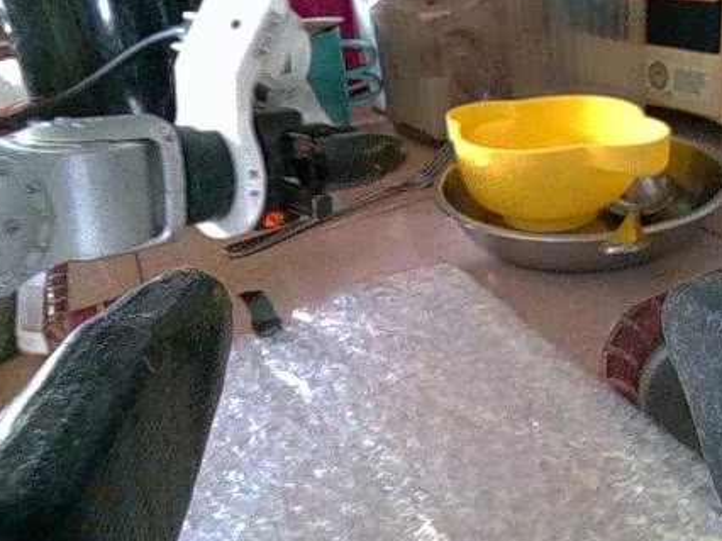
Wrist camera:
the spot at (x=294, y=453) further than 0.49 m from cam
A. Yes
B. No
B.

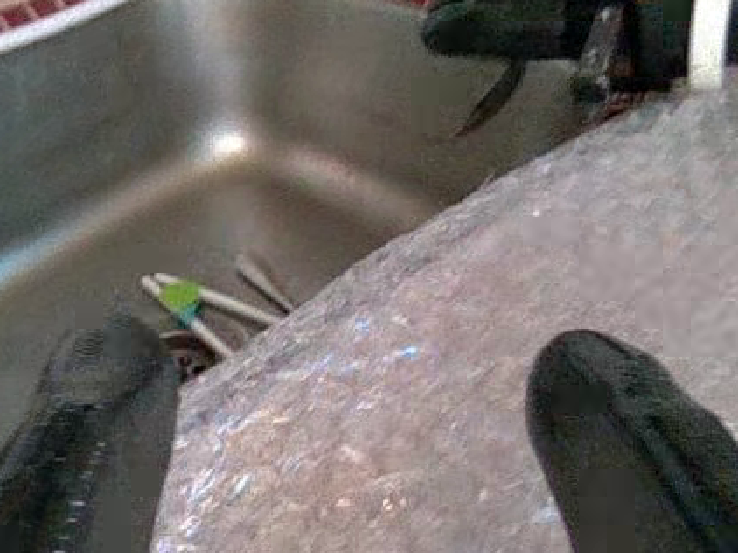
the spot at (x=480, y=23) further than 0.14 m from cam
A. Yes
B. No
A.

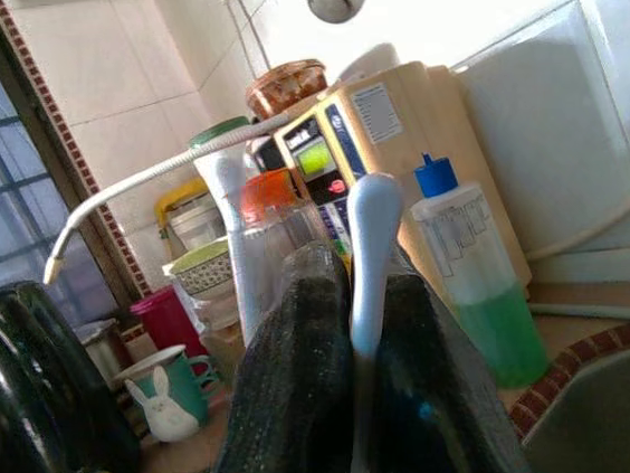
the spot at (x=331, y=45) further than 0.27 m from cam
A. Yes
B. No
A.

